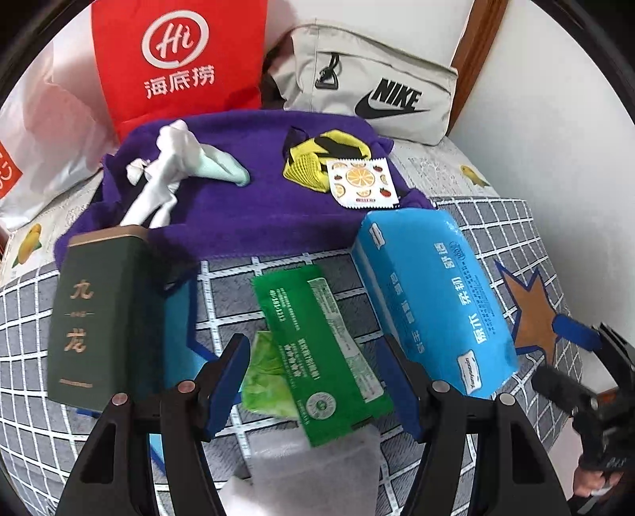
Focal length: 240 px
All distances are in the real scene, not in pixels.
Going straight from pixel 148,446 to pixel 374,329 covers 17.2 cm.
As the crow flies, pixel 338,272 to pixel 243,449 is 15.9 cm.
From the camera's viewpoint, the farther of pixel 374,329 and pixel 291,161 is pixel 291,161.
The z-distance from the camera to pixel 148,446 is 5.5 cm.
